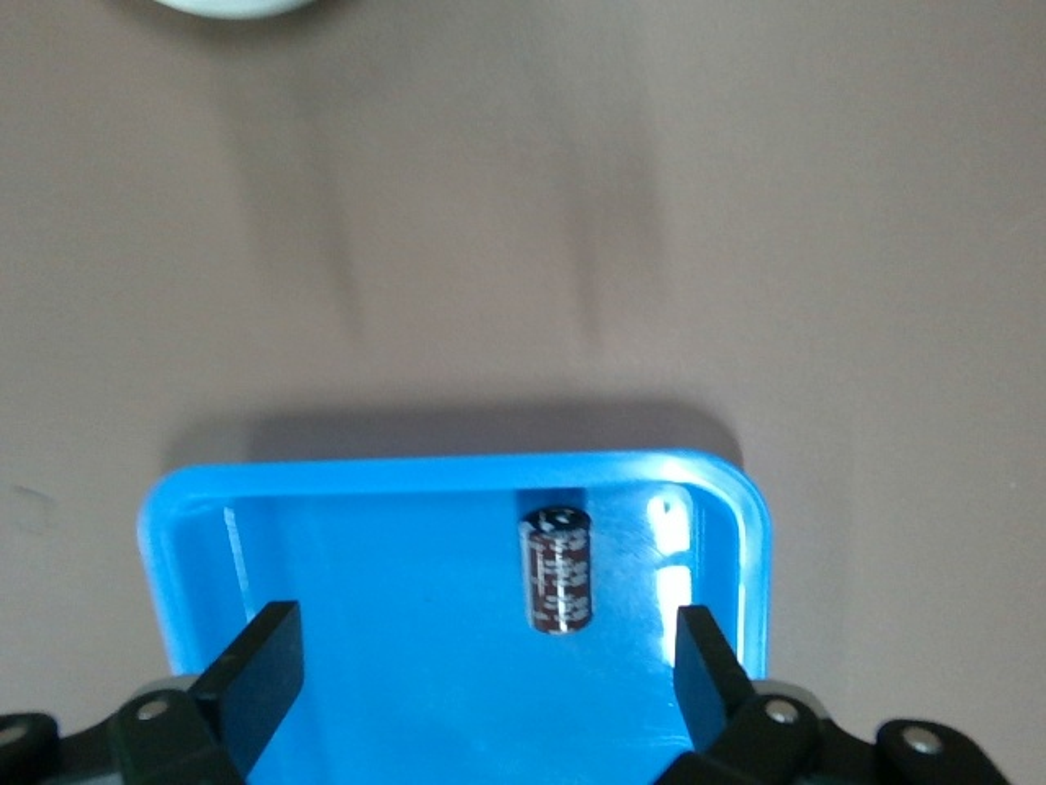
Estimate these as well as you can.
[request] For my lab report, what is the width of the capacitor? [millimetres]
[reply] 28 mm
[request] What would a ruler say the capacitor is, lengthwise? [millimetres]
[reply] 52 mm
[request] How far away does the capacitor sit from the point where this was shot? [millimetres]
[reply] 255 mm
